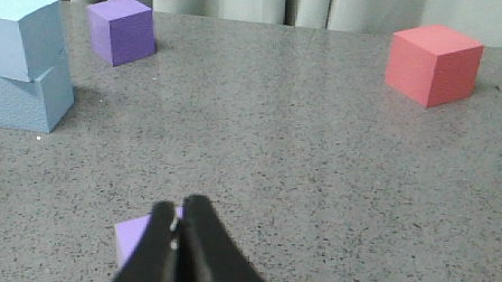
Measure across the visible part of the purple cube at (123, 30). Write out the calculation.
True size ≈ 7.6 cm
Endpoints: (91, 35), (152, 26)
Size in pixels = √((152 - 91)² + (35 - 26)²) = 62 px
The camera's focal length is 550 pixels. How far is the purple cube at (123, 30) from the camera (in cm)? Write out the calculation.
Distance from the camera = focal length × true size / size in pixels = 550 × 7.6 / 62 = 67.4 cm
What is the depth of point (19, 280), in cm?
38.3
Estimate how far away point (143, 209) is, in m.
0.441
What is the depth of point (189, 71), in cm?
64.5
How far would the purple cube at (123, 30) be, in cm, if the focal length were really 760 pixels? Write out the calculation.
Distance from the camera = focal length × true size / size in pixels = 760 × 7.6 / 62 = 93.2 cm
